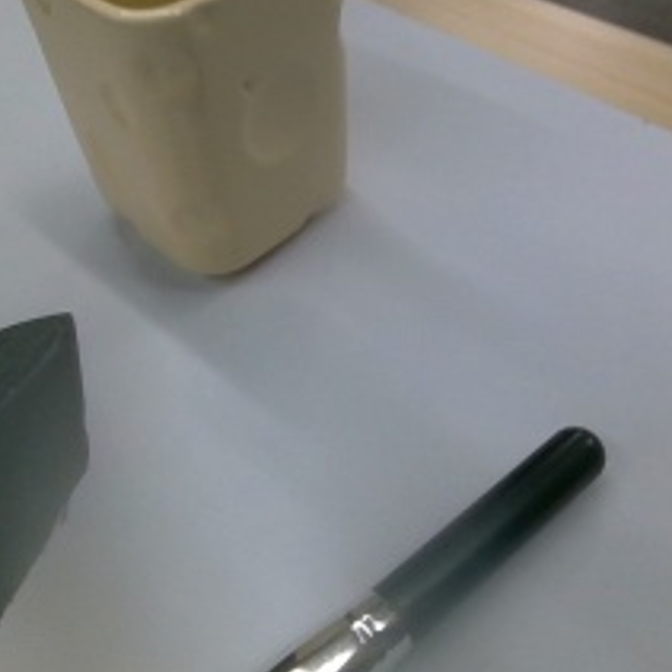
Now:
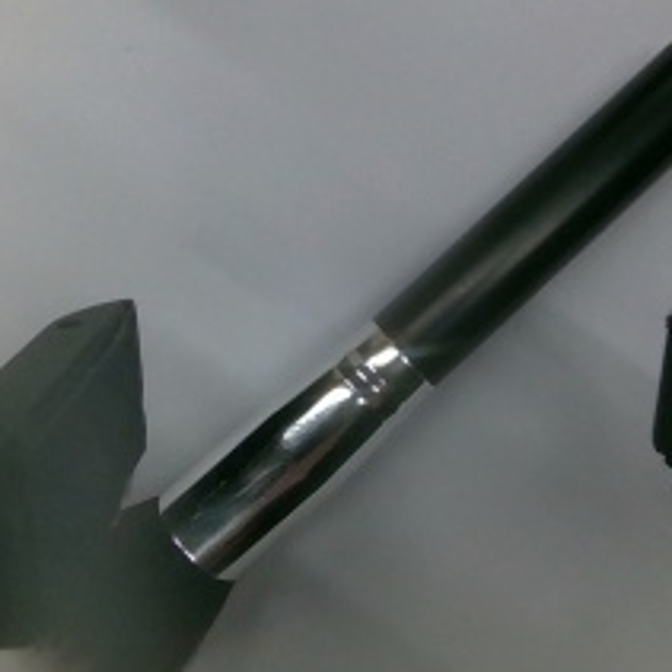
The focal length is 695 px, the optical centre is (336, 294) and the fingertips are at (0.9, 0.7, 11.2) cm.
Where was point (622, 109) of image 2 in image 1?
[528, 466]
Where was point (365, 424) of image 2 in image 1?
[359, 667]
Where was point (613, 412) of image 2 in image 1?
out of view
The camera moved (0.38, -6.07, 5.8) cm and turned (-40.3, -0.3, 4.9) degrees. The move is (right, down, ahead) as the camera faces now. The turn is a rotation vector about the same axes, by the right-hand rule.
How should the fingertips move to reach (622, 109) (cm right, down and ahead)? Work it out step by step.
Same point in image 1: (528, 466)
Lens distortion: small
Corrected for the turn = (528, 466) rotated by (40.3, 0.3, -4.9) degrees = (542, -71)
Parallax in y = -71 - 109 = -180 px
Pixels from centre = -71 - 294 = -365 px
Depth = (focal length * move down - pixels from centre * move ahead) / parallax = (695 * (-6.07) - (-365) * 5.8) / (-180) = (-4218.65 - (-2117)) / (-180) = -2101.65 / (-180) = 11.7 cm
Right of the camera = (x - centre x) * depth / focal length = (622 - 336) * 11.7 / 695 = 4.8 cm
Down from the camera = (y - centre y) * depth / focal length = (109 - 294) * 11.7 / 695 = -3.1 cm
From the fingertips = (right, down, depth) - fingertips = (4.8, -3.1, 11.7) - (0.9, 0.7, 11.2) = (3.9, -3.8, 0.5) cm
Between the fingers? no
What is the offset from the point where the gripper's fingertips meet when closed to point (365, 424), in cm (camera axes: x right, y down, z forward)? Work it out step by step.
Same point in image 1: (359, 667)
Lens distortion: small
Corrected for the turn = (359, 667) rotated by (40.3, 0.3, -4.9) degrees = (369, 143)
Parallax in y = 143 - 424 = -281 px
Pixels from centre = 143 - 294 = -151 px
Depth = (focal length * move down - pixels from centre * move ahead) / parallax = (695 * (-6.07) - (-151) * 5.8) / (-281) = (-4218.65 - (-875.8)) / (-281) = -3342.85 / (-281) = 11.9 cm
Right of the camera = (x - centre x) * depth / focal length = (365 - 336) * 11.9 / 695 = 0.5 cm
Down from the camera = (y - centre y) * depth / focal length = (424 - 294) * 11.9 / 695 = 2.2 cm
From the fingertips = (right, down, depth) - fingertips = (0.5, 2.2, 11.9) - (0.9, 0.7, 11.2) = (-0.4, 1.5, 0.7) cm
Between the fingers? maybe
